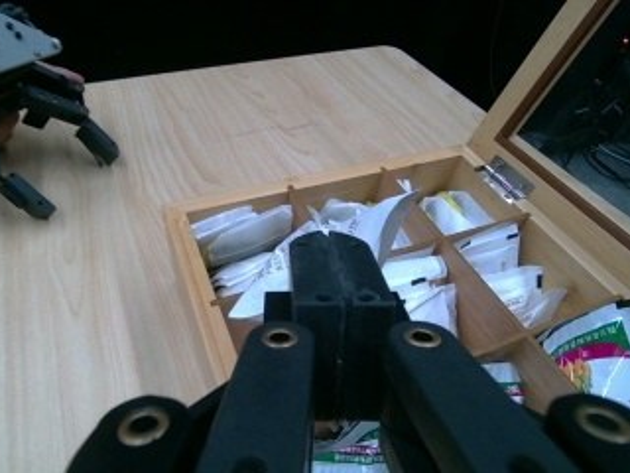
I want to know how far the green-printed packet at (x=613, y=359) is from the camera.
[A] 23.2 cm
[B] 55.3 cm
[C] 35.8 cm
A

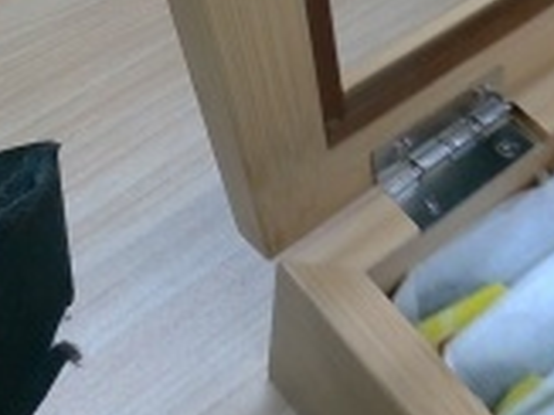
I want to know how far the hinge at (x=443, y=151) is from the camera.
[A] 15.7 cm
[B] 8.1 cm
A

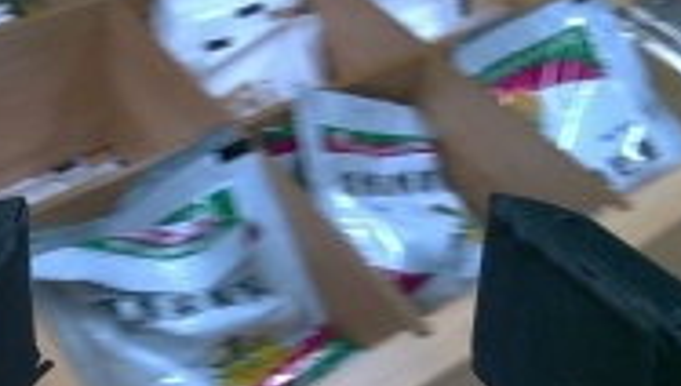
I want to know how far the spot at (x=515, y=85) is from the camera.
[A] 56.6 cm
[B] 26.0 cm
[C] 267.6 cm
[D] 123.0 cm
B

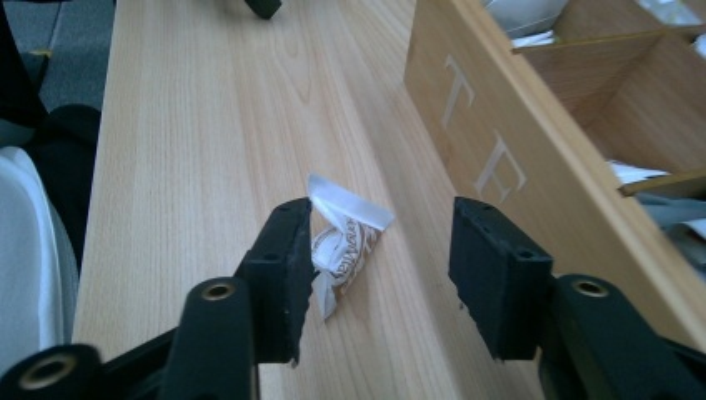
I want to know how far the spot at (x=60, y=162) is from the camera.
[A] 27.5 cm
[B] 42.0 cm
A

